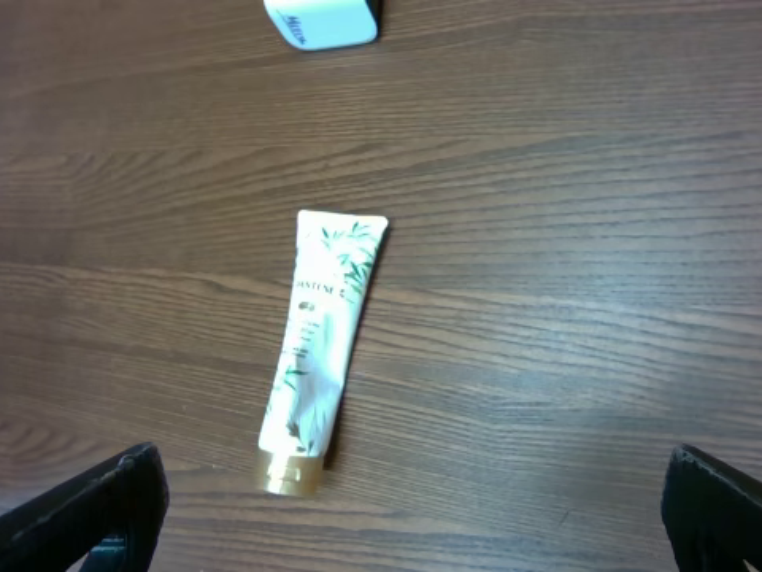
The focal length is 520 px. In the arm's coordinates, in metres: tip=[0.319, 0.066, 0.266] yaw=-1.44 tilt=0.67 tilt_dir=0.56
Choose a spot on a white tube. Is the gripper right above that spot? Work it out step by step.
White tube: at (337, 237)
Where the gripper would land: (537, 399)
Error right in the picture: about -0.145 m
Error up in the picture: about 0.122 m
Picture right, in the arm's axes = (cos(yaw), sin(yaw)) = (cos(-1.44), sin(-1.44)) = (0.130, -0.991)
Picture up, in the arm's axes = (-sin(yaw), cos(yaw)) = (0.991, 0.130)
Move = error right * picture right + error up * picture up = -0.145 * (0.130, -0.991) + 0.122 * (0.991, 0.130) = (0.102, 0.160) m
New position = tip + move = (0.319, 0.066) + (0.102, 0.160) = (0.421, 0.226) m
Length of the move = sqrt(0.102^2 + 0.160^2) = 0.190 m
Lined up (within 0.02 m)? 0.190 >= 0.02, so no
